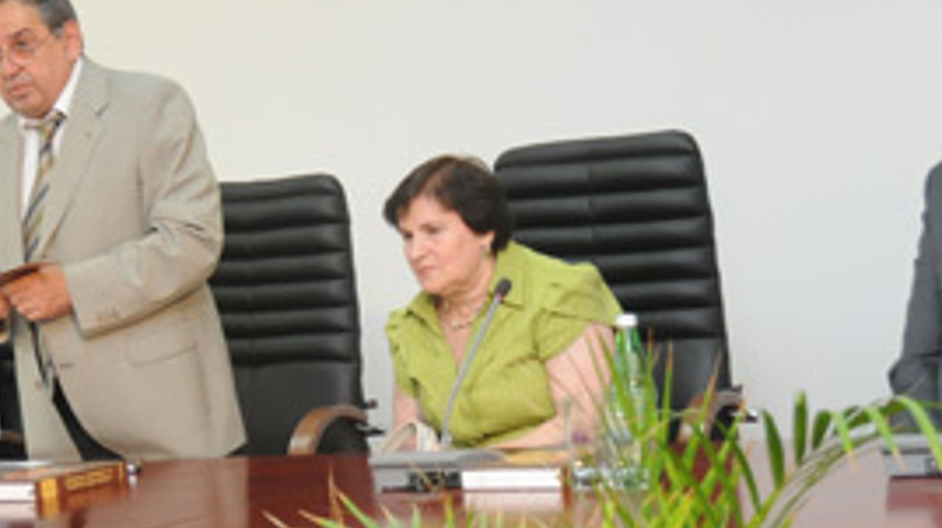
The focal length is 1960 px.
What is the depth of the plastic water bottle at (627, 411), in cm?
192.6
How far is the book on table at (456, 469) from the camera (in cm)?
226.4
